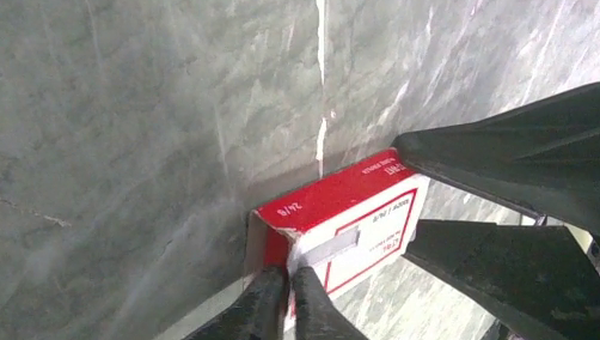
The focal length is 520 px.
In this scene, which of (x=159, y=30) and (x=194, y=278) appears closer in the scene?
(x=159, y=30)

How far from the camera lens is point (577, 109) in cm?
17.5

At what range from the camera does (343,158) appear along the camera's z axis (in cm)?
16.6

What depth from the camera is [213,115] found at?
0.389ft

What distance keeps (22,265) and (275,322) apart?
5.1 centimetres

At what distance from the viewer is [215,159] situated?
0.124m

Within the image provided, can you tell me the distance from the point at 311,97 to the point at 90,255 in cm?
7.0

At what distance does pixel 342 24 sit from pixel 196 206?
6.2 cm

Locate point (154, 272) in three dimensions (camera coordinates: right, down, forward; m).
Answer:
(-0.035, 0.025, 0.123)

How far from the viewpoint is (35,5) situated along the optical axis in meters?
0.083

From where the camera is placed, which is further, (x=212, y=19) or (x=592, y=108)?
(x=592, y=108)

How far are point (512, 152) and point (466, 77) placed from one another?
5.4 cm

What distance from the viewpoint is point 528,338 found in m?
0.172

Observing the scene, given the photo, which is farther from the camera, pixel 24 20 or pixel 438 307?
pixel 438 307

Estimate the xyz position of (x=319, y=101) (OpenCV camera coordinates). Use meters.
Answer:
(0.006, -0.019, 0.146)

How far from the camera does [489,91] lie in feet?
0.775

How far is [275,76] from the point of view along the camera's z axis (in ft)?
0.423

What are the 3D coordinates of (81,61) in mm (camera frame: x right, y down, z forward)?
(-38, -19, 92)

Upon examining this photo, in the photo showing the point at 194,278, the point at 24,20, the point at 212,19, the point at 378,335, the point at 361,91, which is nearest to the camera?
the point at 24,20

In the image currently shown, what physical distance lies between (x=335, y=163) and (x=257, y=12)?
0.061m

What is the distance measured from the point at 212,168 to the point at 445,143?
0.291ft

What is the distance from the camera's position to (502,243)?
197 mm

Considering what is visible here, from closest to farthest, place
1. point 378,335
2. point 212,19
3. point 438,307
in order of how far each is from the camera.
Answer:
point 212,19 → point 378,335 → point 438,307
